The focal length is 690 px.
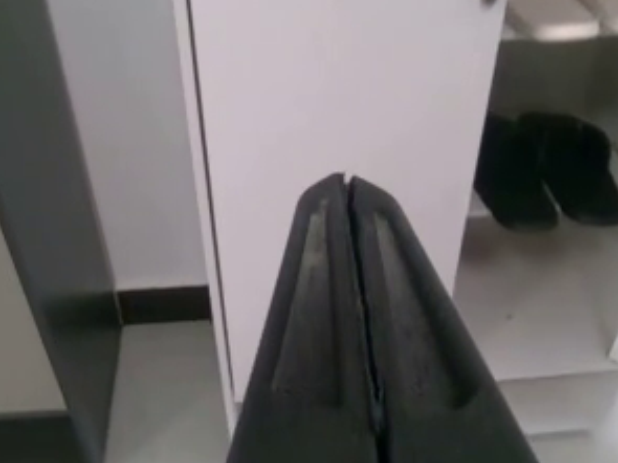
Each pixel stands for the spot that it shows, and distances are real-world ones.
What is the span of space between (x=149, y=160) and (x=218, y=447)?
1.278ft

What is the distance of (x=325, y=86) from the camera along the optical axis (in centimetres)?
54.2

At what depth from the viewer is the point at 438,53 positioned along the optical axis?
0.533 meters

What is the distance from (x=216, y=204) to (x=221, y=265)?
0.072 meters

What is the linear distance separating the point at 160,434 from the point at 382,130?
0.555m

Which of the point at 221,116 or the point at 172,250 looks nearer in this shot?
the point at 221,116

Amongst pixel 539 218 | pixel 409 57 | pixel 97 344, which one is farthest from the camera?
pixel 97 344

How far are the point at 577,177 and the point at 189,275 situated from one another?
564 millimetres

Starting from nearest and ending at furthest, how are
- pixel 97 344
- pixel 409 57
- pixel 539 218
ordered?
1. pixel 409 57
2. pixel 539 218
3. pixel 97 344

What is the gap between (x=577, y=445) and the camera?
0.900 meters

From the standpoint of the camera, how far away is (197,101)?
53.9 centimetres

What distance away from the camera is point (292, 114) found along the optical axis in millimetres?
555

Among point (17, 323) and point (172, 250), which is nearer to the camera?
point (17, 323)

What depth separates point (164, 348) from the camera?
100.7 centimetres

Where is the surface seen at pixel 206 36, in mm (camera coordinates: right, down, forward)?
(-77, -145, 507)

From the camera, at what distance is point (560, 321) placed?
0.865 meters

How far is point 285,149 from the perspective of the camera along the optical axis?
0.577 meters

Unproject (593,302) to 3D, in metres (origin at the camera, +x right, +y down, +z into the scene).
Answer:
(0.358, 0.090, 0.864)

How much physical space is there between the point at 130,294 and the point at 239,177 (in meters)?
0.506

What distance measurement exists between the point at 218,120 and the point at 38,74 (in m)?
0.284

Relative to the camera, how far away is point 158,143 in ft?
2.889

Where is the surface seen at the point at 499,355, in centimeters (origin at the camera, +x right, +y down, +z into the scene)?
(23.0, 15.0, 83.0)

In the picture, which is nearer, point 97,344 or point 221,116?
point 221,116
